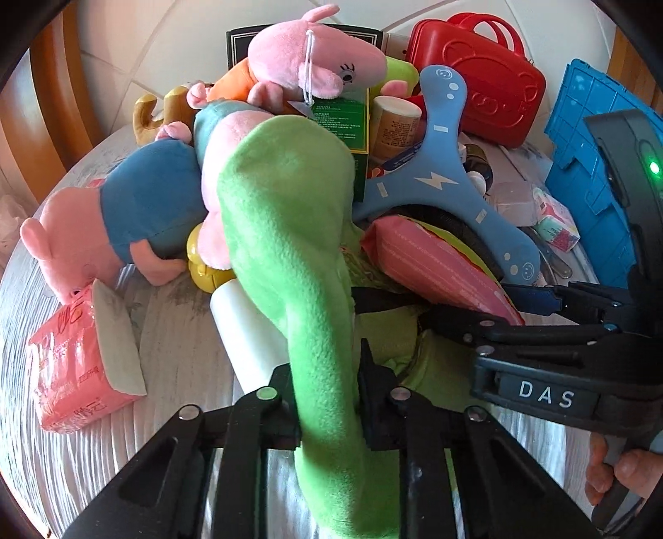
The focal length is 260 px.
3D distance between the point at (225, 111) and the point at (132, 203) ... 9.8 centimetres
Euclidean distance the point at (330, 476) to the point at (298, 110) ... 21.3 centimetres
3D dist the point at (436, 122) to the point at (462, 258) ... 16.2 centimetres
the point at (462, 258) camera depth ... 12.9 centimetres
